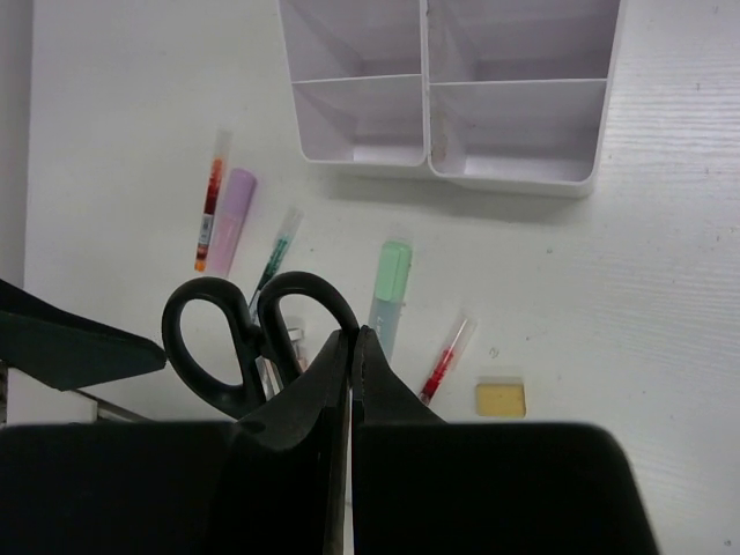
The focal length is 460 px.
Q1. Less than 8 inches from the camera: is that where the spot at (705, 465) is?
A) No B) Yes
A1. A

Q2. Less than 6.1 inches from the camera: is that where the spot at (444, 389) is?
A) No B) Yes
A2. A

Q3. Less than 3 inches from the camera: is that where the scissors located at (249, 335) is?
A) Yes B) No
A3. B

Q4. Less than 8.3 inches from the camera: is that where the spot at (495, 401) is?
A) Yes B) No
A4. B

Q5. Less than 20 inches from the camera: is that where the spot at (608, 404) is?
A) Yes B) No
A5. A

